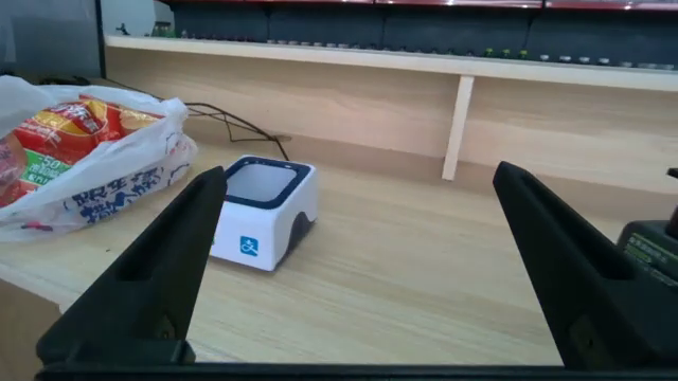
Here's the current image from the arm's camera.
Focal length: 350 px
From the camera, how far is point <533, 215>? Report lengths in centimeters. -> 9.8 centimeters
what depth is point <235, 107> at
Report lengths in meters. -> 0.749 meters
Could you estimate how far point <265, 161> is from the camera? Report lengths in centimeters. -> 39.1 centimeters
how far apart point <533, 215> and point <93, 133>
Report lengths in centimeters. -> 50.2 centimeters
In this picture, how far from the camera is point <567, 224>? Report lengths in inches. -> 3.6 inches
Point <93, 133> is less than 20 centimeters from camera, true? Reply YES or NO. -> NO
